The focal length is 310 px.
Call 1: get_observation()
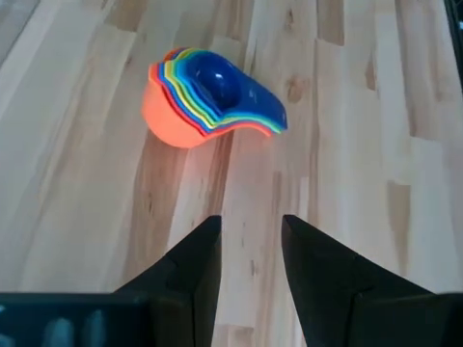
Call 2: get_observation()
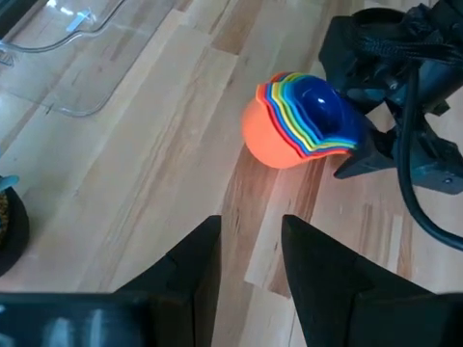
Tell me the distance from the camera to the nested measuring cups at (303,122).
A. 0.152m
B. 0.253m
B.
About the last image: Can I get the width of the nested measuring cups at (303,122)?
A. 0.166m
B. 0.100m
B.
